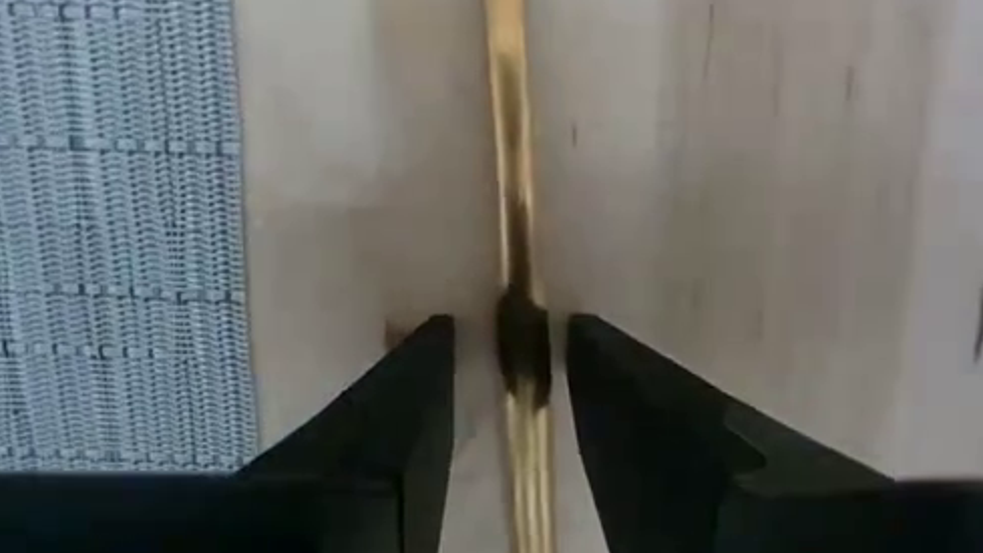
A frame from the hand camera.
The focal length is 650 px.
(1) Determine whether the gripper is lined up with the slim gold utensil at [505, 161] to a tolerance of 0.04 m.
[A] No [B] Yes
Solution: [B] Yes
